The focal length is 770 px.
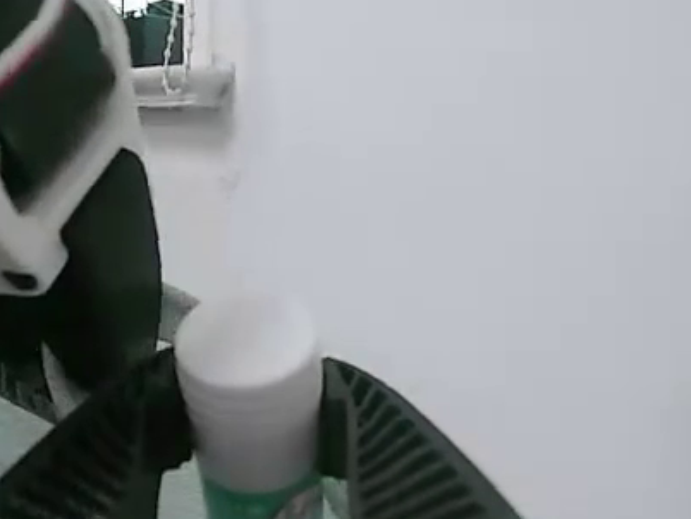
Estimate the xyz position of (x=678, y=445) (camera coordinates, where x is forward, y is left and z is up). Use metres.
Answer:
(0.420, -0.172, -0.096)

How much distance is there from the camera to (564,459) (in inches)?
18.17

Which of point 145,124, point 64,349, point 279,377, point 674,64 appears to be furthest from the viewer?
point 145,124

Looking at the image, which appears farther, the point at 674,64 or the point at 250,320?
the point at 674,64

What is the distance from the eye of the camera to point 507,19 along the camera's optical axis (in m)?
0.450

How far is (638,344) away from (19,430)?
418 mm

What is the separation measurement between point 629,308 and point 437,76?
17.8 cm

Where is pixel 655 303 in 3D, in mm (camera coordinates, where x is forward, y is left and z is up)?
(417, -161, -22)

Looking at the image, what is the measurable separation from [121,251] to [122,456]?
0.040 metres

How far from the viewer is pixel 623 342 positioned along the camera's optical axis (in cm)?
43.0

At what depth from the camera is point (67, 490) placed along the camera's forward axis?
9.0cm

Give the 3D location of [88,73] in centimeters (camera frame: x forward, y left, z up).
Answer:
(11.3, 3.9, 2.8)

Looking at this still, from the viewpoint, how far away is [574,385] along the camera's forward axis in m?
0.451

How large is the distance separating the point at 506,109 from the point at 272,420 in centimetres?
37.6

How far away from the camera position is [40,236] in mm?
106

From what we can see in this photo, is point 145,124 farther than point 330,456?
Yes

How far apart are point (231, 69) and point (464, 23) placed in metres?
0.207

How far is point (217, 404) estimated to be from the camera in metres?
0.111

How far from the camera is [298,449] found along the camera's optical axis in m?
0.119

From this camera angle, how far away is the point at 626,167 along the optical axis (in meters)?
0.417

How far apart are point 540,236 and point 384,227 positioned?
111 mm

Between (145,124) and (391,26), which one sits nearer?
(391,26)

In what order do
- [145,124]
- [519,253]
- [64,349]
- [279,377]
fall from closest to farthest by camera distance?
1. [279,377]
2. [64,349]
3. [519,253]
4. [145,124]
